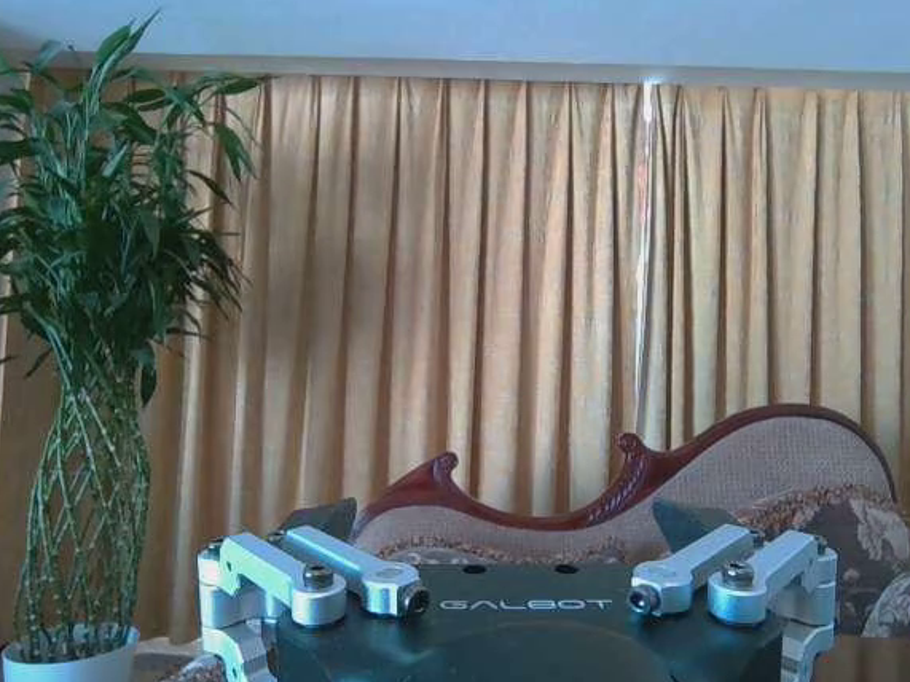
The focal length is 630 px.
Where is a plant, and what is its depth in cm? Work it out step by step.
Location: (98, 241)
Opposite edges: (110, 35), (110, 649)
Apparent size = 649 - 35 = 614 px
Real size ≈ 171.0 cm
Distance = focal length × real size / apparent size = 630 × 171.0 / 614 = 175.5 cm
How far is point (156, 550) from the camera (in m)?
2.431
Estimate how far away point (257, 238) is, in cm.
251.8
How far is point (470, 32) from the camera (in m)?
2.073
